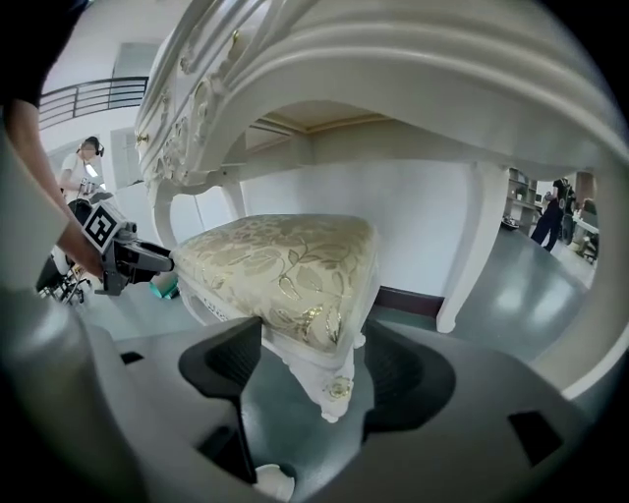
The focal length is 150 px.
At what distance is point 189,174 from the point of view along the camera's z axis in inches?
5.22

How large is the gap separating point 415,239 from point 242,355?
1.645ft

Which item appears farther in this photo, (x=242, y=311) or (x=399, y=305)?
(x=399, y=305)

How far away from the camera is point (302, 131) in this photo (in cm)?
33.0

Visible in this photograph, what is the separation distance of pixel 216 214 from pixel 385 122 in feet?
3.456

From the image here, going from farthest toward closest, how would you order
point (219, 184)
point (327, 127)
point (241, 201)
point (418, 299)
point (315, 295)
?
point (241, 201) > point (219, 184) > point (418, 299) > point (327, 127) > point (315, 295)

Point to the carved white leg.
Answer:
(336,386)

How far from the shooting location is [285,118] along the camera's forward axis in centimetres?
26.3

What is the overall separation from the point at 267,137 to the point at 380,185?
341 millimetres

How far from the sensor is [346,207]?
477mm

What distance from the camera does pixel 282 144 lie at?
0.432 meters

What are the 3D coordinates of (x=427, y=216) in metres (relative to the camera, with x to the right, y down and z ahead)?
(0.331, -0.095, 0.362)

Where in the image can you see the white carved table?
[393, 70]

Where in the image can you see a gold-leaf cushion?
(286, 260)

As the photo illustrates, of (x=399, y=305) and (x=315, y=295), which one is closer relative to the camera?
(x=315, y=295)

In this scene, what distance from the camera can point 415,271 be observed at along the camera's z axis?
448mm

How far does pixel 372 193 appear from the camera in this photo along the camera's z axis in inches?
16.22

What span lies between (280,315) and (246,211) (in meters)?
0.767

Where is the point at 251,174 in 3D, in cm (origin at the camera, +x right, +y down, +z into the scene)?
(-25.5, -31.3, 55.5)

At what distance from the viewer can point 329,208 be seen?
50.9cm
